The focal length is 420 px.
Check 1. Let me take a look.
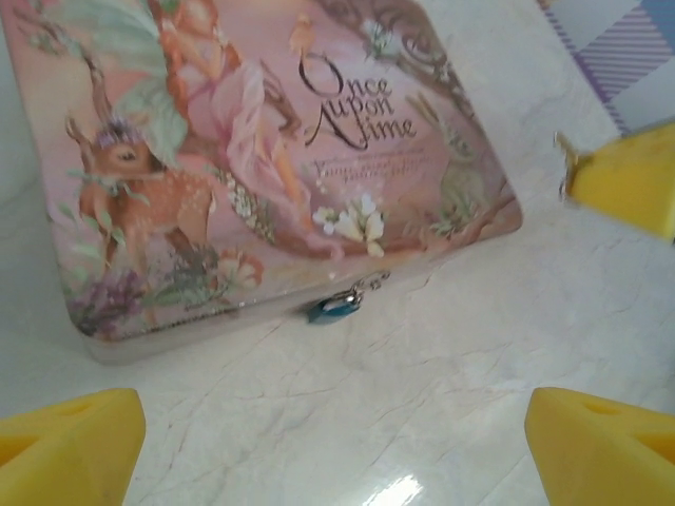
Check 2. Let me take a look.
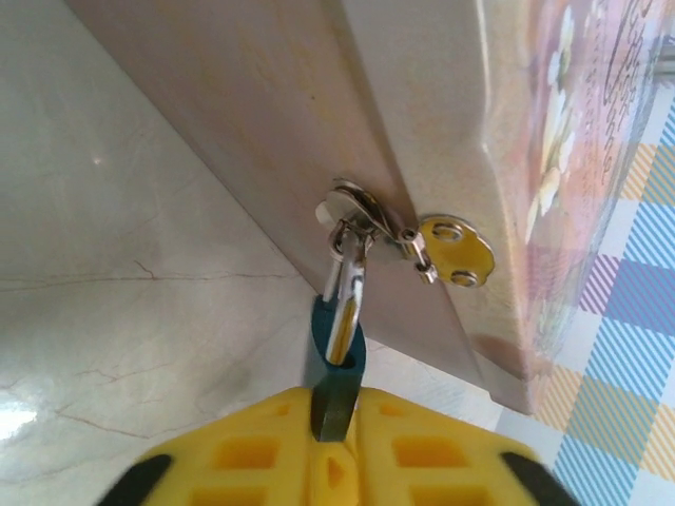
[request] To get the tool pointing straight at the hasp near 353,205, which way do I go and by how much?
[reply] Right: 3 mm, up: 47 mm.
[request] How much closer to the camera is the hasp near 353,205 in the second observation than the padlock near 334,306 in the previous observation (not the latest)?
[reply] 146 mm.
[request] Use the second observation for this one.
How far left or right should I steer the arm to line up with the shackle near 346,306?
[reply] Right: 2 mm.
